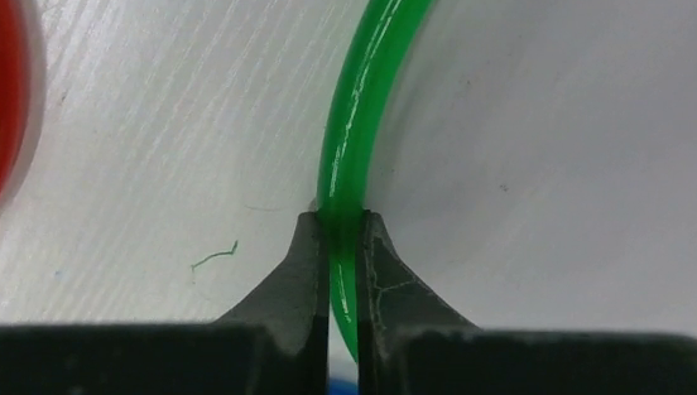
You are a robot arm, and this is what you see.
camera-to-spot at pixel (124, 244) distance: 157 millimeters
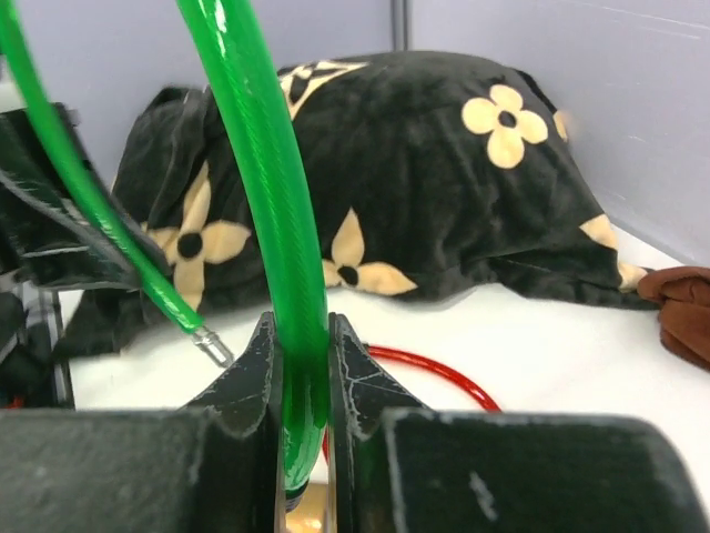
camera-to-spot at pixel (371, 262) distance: 579 millimeters
